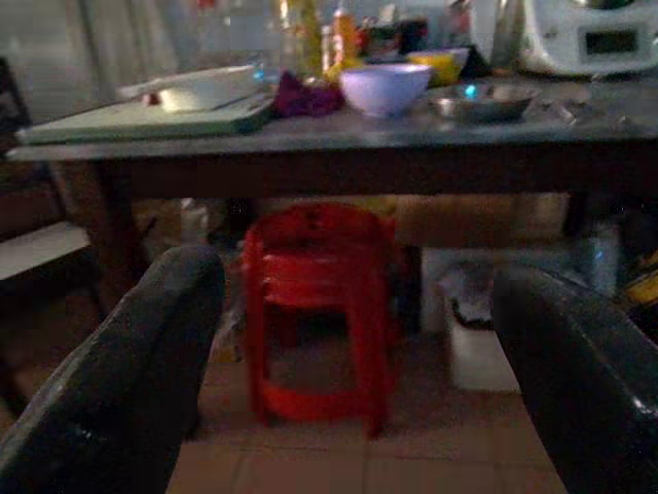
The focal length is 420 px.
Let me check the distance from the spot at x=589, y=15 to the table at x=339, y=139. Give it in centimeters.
65.9 cm
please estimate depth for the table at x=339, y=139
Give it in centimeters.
53.9 cm
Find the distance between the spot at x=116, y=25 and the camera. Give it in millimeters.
1061 mm
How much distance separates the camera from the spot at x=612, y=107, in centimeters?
59.3 cm
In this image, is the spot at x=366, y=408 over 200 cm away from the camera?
no
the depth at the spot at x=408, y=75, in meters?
0.567 m
